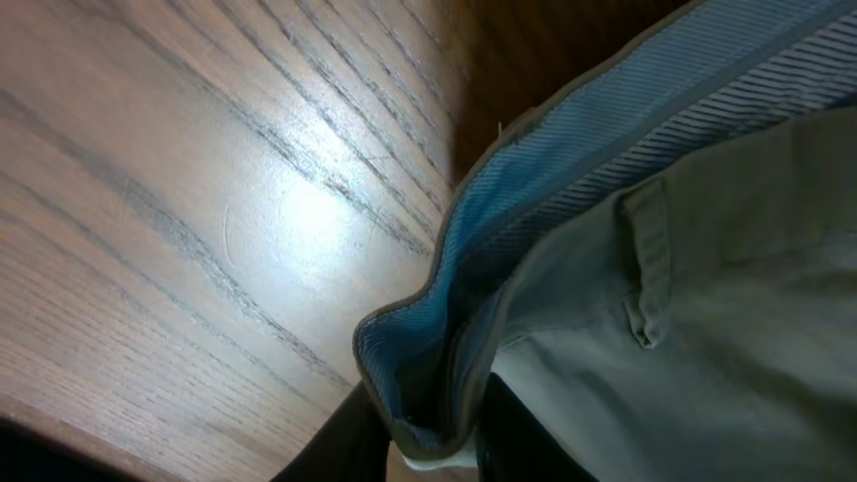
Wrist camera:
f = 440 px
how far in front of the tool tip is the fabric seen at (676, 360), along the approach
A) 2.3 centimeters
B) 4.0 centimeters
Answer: B
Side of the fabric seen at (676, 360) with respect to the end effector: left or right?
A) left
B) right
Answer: B
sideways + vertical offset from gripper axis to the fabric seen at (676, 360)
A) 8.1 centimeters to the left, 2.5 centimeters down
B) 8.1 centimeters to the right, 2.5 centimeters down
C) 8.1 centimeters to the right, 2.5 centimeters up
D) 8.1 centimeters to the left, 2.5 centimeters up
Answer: B
